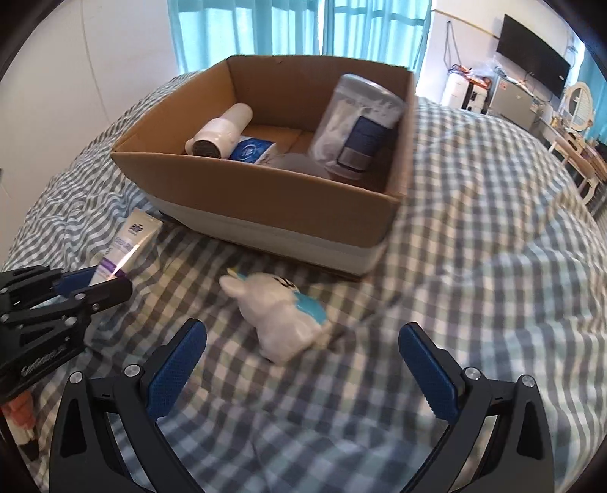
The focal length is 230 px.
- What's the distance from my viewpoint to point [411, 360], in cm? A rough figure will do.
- 9 cm
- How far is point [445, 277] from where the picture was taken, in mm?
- 156 mm
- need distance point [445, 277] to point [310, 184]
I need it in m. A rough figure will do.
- 0.13 m
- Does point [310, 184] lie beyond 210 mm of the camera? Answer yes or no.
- no
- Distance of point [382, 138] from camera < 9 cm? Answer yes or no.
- no
